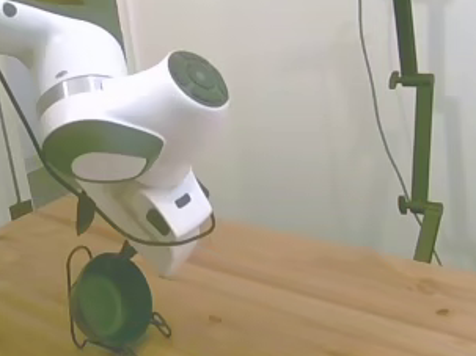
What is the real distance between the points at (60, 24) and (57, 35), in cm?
1.2
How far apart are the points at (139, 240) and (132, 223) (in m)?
0.02
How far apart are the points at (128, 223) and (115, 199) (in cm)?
3.1
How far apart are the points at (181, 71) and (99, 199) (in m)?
0.24
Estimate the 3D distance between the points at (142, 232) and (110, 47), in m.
0.22
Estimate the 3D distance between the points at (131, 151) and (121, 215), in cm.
18.4
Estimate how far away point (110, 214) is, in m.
0.73
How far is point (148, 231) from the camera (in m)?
0.69
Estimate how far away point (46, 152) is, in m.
0.55
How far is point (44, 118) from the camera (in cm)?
54.7
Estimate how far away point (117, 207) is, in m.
0.71
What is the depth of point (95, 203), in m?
0.75
